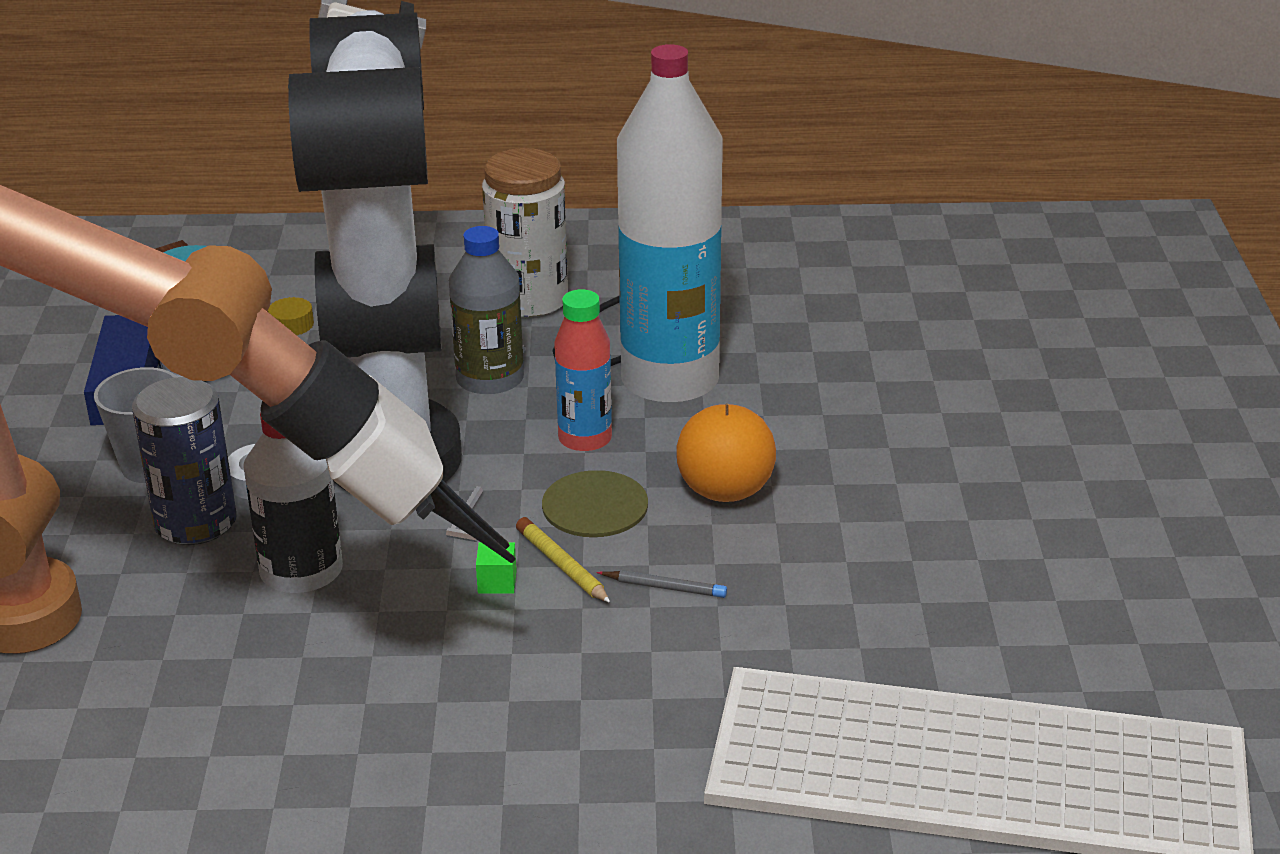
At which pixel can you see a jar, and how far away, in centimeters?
(530, 224), 180.9 centimeters

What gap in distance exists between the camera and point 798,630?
1.50 metres

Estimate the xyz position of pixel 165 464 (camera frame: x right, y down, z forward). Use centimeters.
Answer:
(-36.7, 2.9, 154.0)

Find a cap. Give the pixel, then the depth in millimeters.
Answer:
(293, 314), 1847 millimeters

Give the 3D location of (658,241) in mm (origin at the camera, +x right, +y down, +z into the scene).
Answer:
(15, -155, 1663)

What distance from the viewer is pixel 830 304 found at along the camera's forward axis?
6.192 ft

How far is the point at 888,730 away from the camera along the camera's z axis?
1.38 metres

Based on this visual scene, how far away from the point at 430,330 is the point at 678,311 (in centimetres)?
24.2

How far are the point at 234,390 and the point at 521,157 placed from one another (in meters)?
0.34

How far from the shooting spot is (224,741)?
4.598 feet

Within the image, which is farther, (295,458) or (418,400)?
(418,400)

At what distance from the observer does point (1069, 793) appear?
4.356 feet

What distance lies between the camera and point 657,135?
162.0 cm

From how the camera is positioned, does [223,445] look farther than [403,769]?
Yes

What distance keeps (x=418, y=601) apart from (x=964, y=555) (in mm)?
428

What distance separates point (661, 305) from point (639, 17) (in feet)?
9.06

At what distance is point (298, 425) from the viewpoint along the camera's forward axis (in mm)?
1313

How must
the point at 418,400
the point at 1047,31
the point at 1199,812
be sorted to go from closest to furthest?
the point at 1199,812 < the point at 418,400 < the point at 1047,31

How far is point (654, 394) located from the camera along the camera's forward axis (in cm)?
175.0
